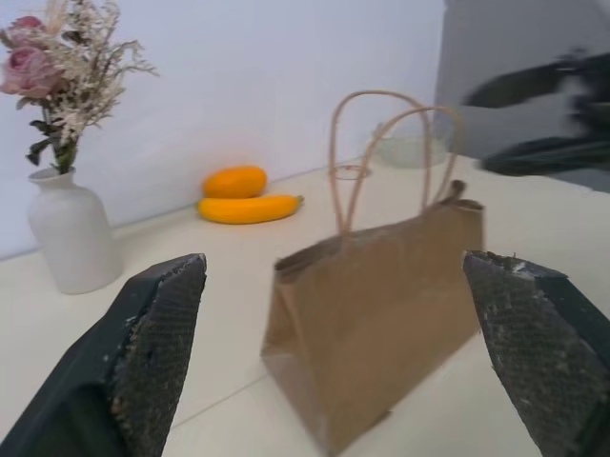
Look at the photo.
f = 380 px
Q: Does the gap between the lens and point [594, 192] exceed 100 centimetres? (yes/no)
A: No.
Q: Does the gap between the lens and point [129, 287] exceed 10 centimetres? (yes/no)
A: No.
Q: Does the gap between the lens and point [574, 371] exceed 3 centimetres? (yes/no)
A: Yes.
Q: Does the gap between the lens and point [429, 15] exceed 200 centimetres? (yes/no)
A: No.
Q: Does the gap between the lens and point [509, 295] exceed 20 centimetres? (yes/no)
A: No.
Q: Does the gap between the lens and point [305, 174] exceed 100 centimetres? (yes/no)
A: No.
